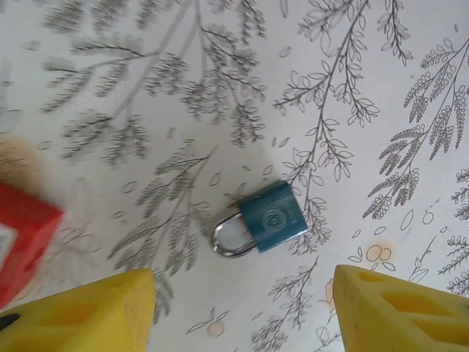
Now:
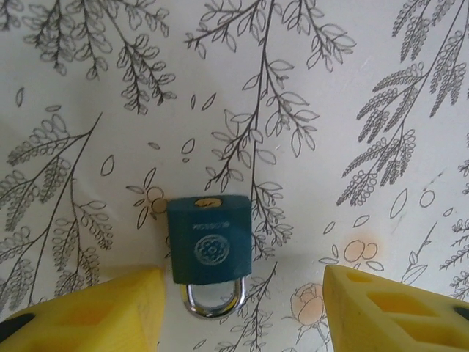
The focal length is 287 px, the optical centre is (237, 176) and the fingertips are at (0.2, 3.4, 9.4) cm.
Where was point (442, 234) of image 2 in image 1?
[439, 246]
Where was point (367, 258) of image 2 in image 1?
[383, 259]
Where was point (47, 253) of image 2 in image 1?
[167, 235]
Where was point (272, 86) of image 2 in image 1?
[325, 134]
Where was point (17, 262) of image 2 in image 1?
[146, 240]
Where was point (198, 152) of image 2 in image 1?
[273, 174]
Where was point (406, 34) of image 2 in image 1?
[412, 106]
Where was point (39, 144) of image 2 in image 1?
[176, 162]
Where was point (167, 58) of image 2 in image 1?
[262, 114]
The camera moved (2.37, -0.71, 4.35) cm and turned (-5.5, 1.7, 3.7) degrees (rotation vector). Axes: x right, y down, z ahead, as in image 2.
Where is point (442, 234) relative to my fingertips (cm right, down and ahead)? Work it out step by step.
Match in image 1: (439, 246)
Lens distortion: small
With the camera's turn undone = (439, 246) rotated by (5.5, -1.7, -3.7) degrees = (426, 204)
Shift in y = 204 - 234 = -30 px
Pixels from centre = 204 - 176 = 28 px
Depth = (focal length * move down - pixels from centre * move ahead) / shift = (287 * (-0.71) - 28 * 4.35) / (-30) = (-203.77 - 121.8) / (-30) = -325.57 / (-30) = 10.9 cm
Right of the camera = (x - centre x) * depth / focal length = (442 - 237) * 10.9 / 287 = 7.8 cm
Down from the camera = (y - centre y) * depth / focal length = (234 - 176) * 10.9 / 287 = 2.2 cm
From the fingertips = (right, down, depth) - fingertips = (7.8, 2.2, 10.9) - (0.2, 3.4, 9.4) = (7.6, -1.2, 1.5) cm
Is that point where the fingertips would close? no
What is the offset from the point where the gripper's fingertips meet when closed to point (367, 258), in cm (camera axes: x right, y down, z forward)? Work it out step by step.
Match in image 1: (383, 259)
Lens distortion: small
With the camera's turn undone = (383, 259) rotated by (5.5, -1.7, -3.7) degrees = (374, 220)
Shift in y = 220 - 258 = -38 px
Pixels from centre = 220 - 176 = 44 px
Depth = (focal length * move down - pixels from centre * move ahead) / shift = (287 * (-0.71) - 44 * 4.35) / (-38) = (-203.77 - 191.4) / (-38) = -395.17 / (-38) = 10.4 cm
Right of the camera = (x - centre x) * depth / focal length = (367 - 237) * 10.4 / 287 = 4.7 cm
Down from the camera = (y - centre y) * depth / focal length = (258 - 176) * 10.4 / 287 = 3.0 cm
From the fingertips = (right, down, depth) - fingertips = (4.7, 3.0, 10.4) - (0.2, 3.4, 9.4) = (4.5, -0.4, 1.0) cm
Is that point where the fingertips would close? maybe
